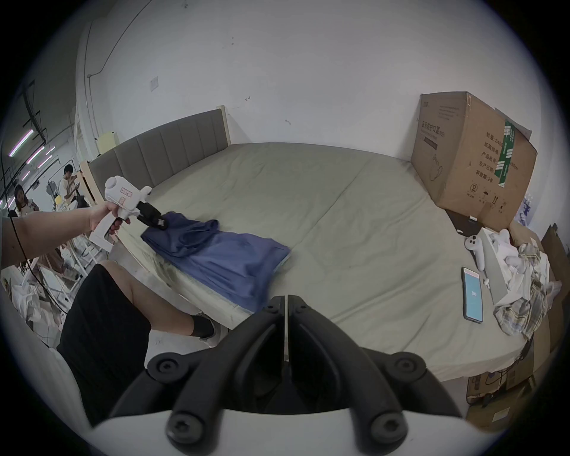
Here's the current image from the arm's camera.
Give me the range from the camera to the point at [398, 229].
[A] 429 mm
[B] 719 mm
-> A
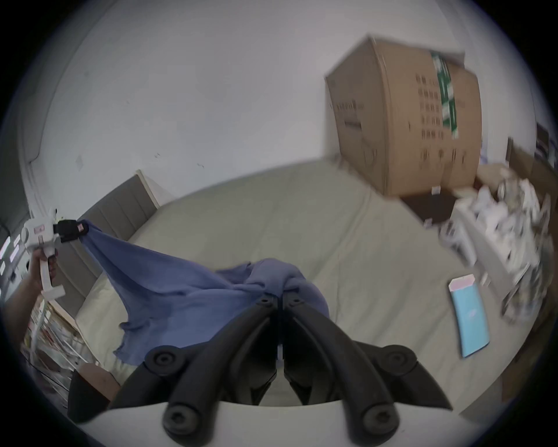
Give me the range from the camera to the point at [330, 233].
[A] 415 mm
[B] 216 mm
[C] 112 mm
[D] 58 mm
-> A
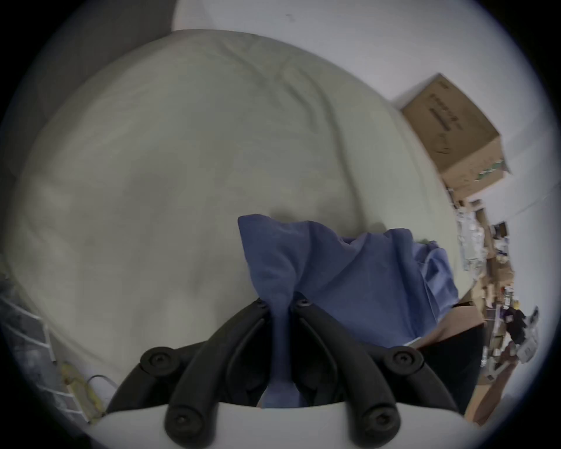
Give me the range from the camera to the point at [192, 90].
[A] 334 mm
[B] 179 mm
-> B
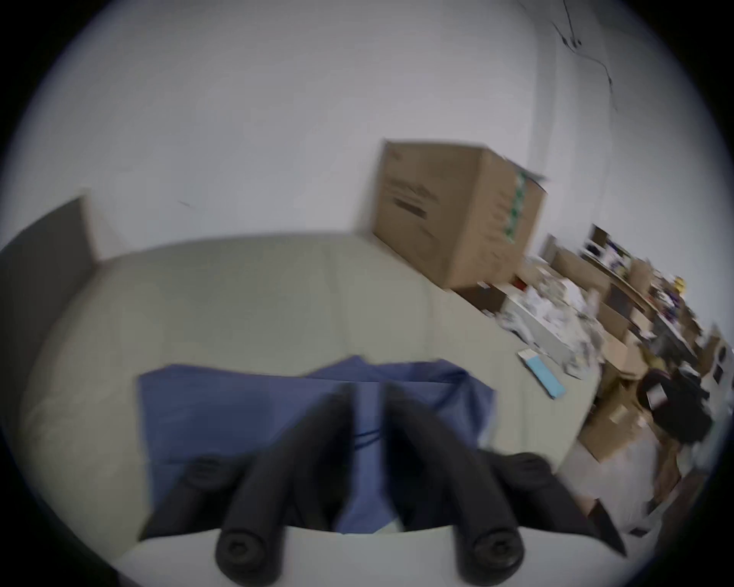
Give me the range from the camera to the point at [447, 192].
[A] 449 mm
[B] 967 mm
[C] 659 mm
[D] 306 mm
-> C
